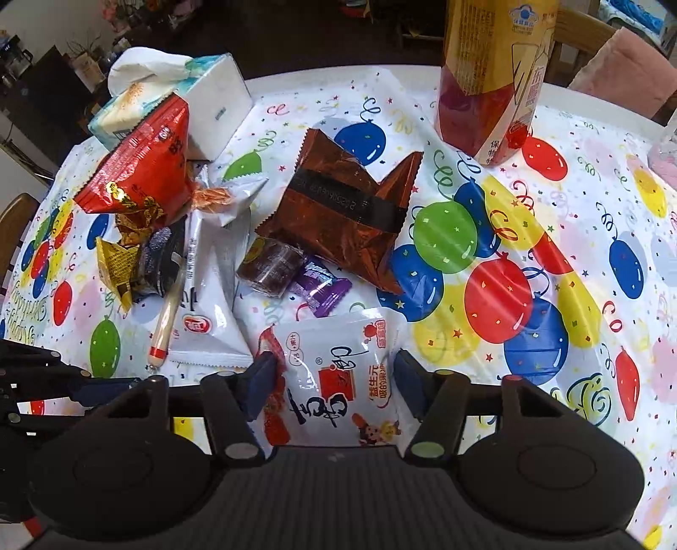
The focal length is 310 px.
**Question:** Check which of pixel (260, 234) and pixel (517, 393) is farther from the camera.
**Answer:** That's pixel (260, 234).

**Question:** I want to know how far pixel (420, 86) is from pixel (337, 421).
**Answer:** Around 27.9 cm.

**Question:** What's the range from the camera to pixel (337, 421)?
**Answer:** The camera is 13.4 cm from pixel (337, 421).

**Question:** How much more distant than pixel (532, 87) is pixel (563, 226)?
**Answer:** Roughly 4.0 cm farther from the camera.

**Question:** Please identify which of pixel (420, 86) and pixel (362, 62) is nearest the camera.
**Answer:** It looks like pixel (420, 86) is nearer.

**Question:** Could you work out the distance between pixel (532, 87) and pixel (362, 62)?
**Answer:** That's roughly 157.9 cm.

